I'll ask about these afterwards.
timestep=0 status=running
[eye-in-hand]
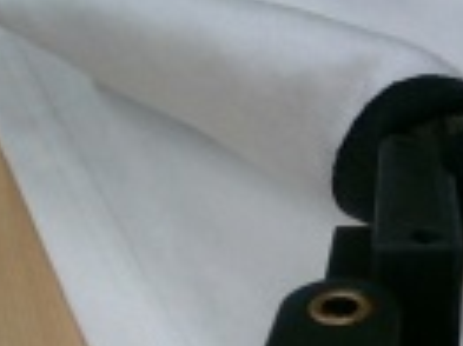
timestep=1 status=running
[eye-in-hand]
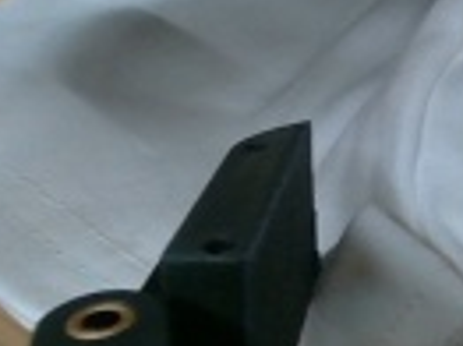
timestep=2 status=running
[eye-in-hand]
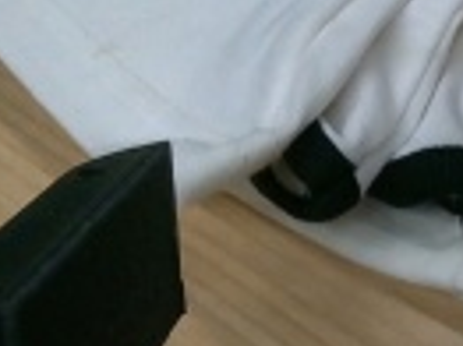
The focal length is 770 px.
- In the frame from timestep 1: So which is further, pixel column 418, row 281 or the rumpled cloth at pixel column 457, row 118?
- The rumpled cloth at pixel column 457, row 118.
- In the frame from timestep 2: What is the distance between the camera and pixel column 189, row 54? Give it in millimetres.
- 176 mm.
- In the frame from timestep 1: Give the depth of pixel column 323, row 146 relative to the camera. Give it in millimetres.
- 159 mm.
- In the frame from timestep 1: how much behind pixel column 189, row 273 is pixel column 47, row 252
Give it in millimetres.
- 107 mm.
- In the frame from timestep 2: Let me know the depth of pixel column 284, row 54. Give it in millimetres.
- 148 mm.
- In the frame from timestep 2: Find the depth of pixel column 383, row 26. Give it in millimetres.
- 145 mm.
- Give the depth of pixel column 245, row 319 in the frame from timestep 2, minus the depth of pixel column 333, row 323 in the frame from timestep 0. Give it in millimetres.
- 87 mm.
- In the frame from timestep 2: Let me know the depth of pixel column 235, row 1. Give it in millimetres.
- 179 mm.
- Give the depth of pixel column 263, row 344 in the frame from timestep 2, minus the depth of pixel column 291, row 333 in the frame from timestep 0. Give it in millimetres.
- 84 mm.
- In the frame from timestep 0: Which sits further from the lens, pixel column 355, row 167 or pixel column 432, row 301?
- Pixel column 355, row 167.
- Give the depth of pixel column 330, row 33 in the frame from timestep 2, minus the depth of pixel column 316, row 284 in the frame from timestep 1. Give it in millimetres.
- 42 mm.
